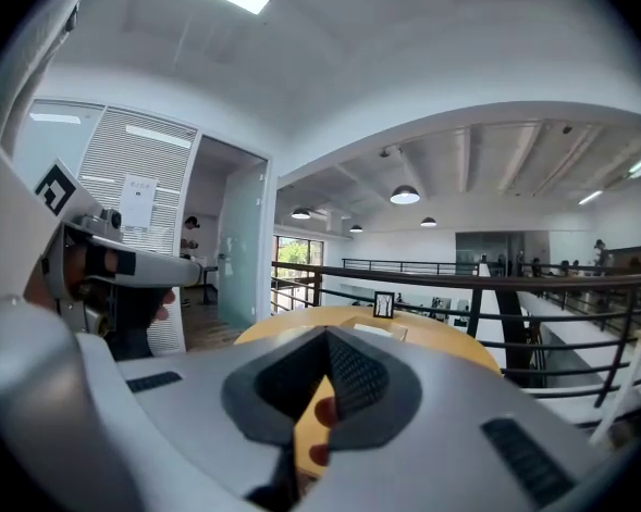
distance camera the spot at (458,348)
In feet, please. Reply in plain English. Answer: 1.5 ft or so.
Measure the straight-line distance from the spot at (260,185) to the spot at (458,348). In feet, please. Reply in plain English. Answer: Roughly 7.1 ft in a straight line.
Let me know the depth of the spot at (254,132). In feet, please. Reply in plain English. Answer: The depth is 5.0 ft.
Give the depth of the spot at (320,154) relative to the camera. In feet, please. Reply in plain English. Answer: The camera is 4.6 ft from the spot at (320,154).
